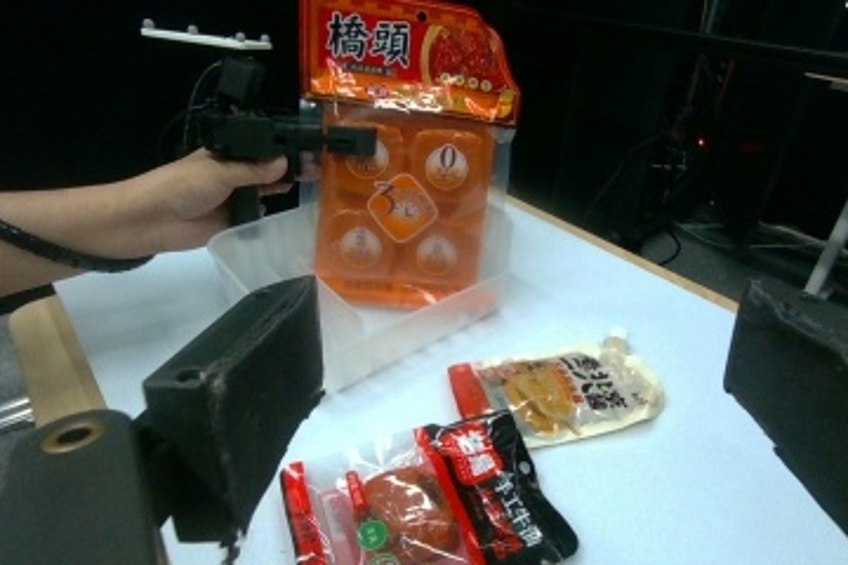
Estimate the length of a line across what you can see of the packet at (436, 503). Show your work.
Actual size ≈ 14.7 cm
Opposite edges: (292, 531), (537, 484)
Size in pixels = √((537 - 292)² + (531 - 484)²) = 249 px
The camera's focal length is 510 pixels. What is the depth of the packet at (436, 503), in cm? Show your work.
Distance from the camera = focal length · actual size / size in pixels = 510 · 14.7 / 249 = 30.1 cm
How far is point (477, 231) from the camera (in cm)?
47.2
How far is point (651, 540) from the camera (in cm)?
30.9
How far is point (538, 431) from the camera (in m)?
0.365
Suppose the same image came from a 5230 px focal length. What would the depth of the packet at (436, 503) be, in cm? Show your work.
Distance from the camera = focal length · actual size / size in pixels = 5230 · 14.7 / 249 = 308.8 cm
